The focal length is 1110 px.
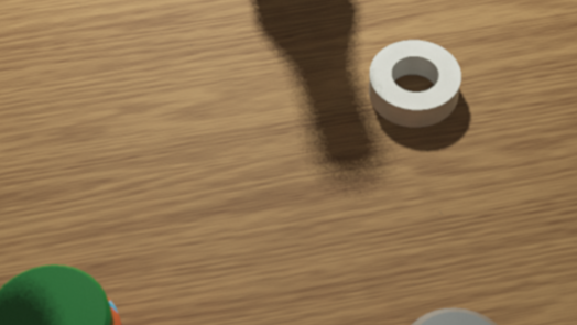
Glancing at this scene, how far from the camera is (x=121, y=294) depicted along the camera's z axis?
0.676 m

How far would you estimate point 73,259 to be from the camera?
69.1 centimetres

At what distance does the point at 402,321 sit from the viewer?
0.662 metres

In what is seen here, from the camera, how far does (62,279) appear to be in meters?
0.529

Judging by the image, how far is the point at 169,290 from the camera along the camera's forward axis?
67.7 cm

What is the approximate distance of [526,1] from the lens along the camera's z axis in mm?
809

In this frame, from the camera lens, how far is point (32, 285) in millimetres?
527

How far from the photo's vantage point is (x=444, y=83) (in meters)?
0.742

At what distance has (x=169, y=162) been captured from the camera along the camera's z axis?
733 millimetres
